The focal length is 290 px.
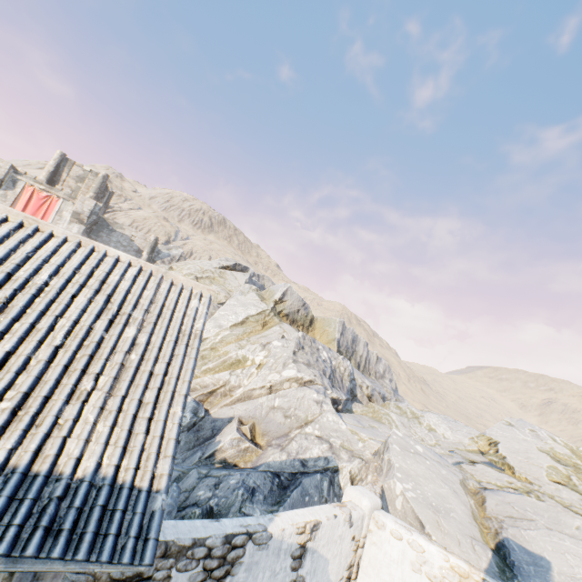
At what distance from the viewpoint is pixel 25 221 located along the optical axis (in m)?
4.44

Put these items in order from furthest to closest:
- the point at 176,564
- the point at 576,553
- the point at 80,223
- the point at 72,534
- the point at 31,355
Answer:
1. the point at 80,223
2. the point at 576,553
3. the point at 176,564
4. the point at 31,355
5. the point at 72,534

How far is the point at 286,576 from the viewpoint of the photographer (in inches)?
204

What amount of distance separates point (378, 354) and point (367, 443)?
6025cm

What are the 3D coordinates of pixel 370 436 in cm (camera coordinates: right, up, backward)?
(390, -711, -1427)

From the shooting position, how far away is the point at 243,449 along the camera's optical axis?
1162cm

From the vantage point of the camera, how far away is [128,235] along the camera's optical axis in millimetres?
35469

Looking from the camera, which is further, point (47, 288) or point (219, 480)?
point (219, 480)

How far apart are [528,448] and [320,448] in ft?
34.7

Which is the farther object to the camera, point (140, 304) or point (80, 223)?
point (80, 223)

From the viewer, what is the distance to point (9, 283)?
379 centimetres

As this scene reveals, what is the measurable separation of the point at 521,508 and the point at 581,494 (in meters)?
4.61

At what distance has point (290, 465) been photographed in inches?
413

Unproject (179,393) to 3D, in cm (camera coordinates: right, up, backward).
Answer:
(-156, -143, -408)

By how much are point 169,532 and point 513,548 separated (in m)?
8.36

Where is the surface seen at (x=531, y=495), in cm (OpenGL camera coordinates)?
(882, -749, -1067)

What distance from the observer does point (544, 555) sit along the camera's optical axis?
6.84 meters

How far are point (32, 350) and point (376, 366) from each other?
3326 cm

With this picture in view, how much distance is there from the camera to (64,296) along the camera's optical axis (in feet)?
13.3

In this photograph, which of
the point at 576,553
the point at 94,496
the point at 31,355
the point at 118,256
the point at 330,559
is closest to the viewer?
the point at 94,496

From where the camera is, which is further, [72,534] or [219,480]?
[219,480]

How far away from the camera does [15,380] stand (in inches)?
126

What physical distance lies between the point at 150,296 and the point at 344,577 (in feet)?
23.1
